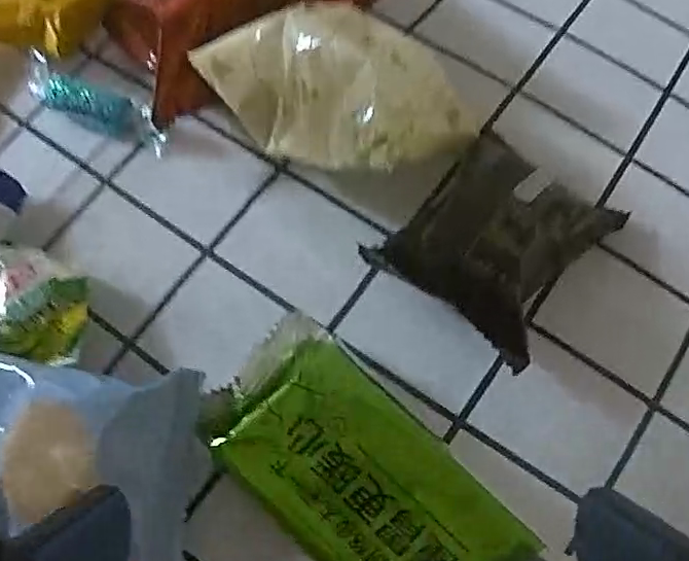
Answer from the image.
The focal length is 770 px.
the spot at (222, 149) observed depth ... 0.26 metres
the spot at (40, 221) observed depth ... 0.25 metres
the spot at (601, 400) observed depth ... 0.22 metres
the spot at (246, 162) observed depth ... 0.25 metres
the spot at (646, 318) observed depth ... 0.23 metres
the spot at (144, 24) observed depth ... 0.25 metres
